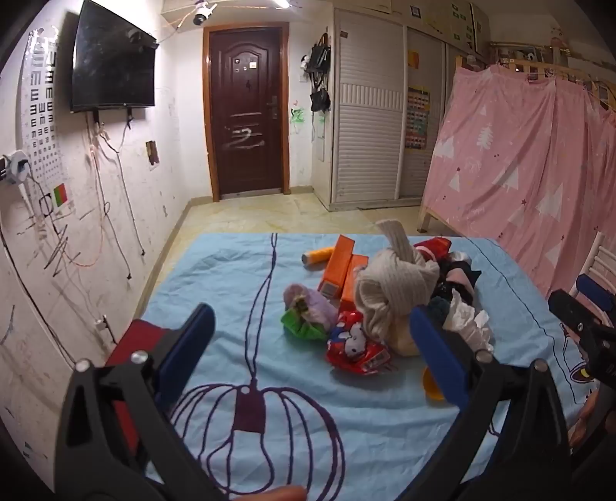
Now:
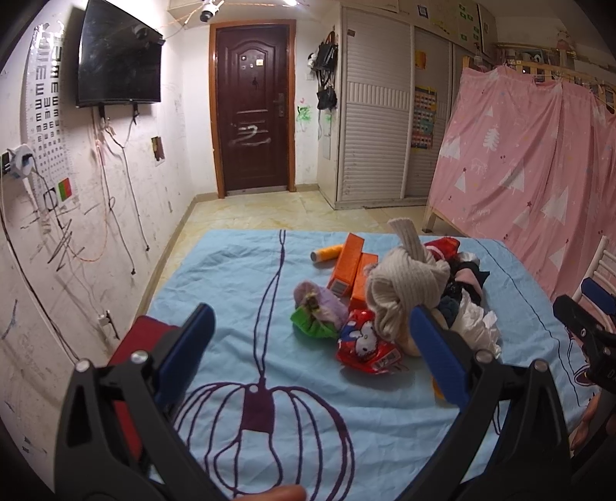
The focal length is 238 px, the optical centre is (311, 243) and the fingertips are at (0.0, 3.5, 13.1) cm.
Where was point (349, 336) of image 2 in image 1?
[338, 337]
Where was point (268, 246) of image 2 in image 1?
[259, 249]
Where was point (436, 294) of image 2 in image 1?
[425, 294]
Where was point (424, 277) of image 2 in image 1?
[412, 278]
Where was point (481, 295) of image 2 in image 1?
[473, 294]
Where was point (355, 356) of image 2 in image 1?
[344, 357]
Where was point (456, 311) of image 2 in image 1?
[446, 311]
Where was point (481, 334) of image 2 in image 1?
[472, 333]
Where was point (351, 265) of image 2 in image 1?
[341, 267]
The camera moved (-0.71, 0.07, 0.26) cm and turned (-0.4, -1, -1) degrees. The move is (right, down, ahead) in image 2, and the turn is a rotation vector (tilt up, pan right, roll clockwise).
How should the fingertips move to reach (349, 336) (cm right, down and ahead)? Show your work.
Same point in image 1: (338, 337)
Lens distortion: small
With the camera's turn undone = (338, 337) rotated by (0.4, 1, 1) degrees = (341, 336)
Shift in x = 341 - 349 = -8 px, too small to triangulate
Depth ≈ 19.1 cm
Right of the camera ≈ 3.2 cm
Down from the camera ≈ 7.9 cm
Offset = (right, down, depth) - fingertips = (3.2, 7.9, 19.1) - (0.0, 3.5, 13.1) = (3.2, 4.4, 6.0) cm
Would the fingertips close on that exact spot? no
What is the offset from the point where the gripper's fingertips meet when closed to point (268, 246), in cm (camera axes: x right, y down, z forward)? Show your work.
Same point in image 1: (259, 249)
Lens distortion: small
With the camera's turn undone = (259, 249) rotated by (0.4, 1, 1) degrees = (263, 246)
Shift in x = 263 - 268 = -5 px, too small to triangulate
Depth ≈ 35.7 cm
Right of the camera ≈ -6.6 cm
Down from the camera ≈ 0.4 cm
Offset = (right, down, depth) - fingertips = (-6.6, 0.4, 35.7) - (0.0, 3.5, 13.1) = (-6.6, -3.1, 22.6) cm
Would the fingertips close on that exact spot? no
